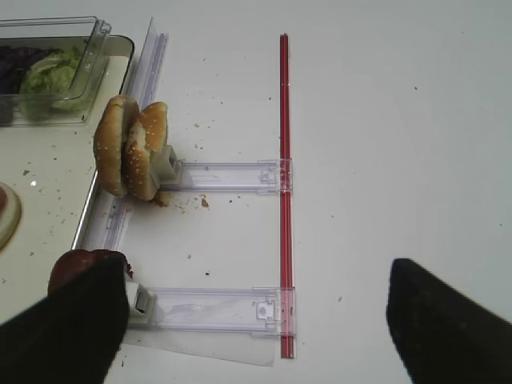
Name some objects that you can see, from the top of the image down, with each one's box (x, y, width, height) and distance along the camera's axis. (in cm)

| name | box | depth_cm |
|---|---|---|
| clear plastic container | [0, 17, 111, 109] | 46.5 |
| clear plastic holder | [128, 18, 40, 91] | 47.5 |
| red plastic strip | [280, 34, 15, 324] | 31.0 |
| white tray | [0, 36, 134, 286] | 41.4 |
| green lettuce | [18, 47, 63, 73] | 46.2 |
| sesame burger bun | [94, 95, 45, 103] | 31.9 |
| sesame burger bun | [123, 102, 45, 99] | 32.8 |
| clear plastic holder | [160, 159, 132, 35] | 40.0 |
| round sliced food | [0, 182, 21, 68] | 37.7 |
| clear plastic holder | [129, 288, 166, 49] | 32.5 |

